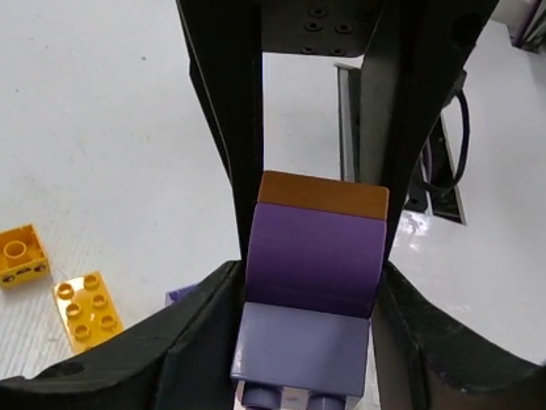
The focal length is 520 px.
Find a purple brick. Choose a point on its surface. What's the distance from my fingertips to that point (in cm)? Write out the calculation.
Where the fingertips would meet: pixel (305, 271), depth ≈ 14.9 cm
Purple brick: pixel (314, 259), depth ≈ 12.3 cm
Forward = object depth - fingertip depth = 12.3 - 14.9 = -2.6 cm
Right of the fingertips ≈ 0.3 cm
Down from the fingertips ≈ -0.6 cm
Straight-line distance = sqrt(forward^2 + right^2 + down^2) = sqrt((-2.6)^2 + 0.3^2 + (-0.6)^2) = 2.7 cm
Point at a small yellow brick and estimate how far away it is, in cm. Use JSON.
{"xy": [92, 322], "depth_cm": 32.8}
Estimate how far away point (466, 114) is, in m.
0.58
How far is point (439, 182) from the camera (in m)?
0.54
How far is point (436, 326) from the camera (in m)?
0.09
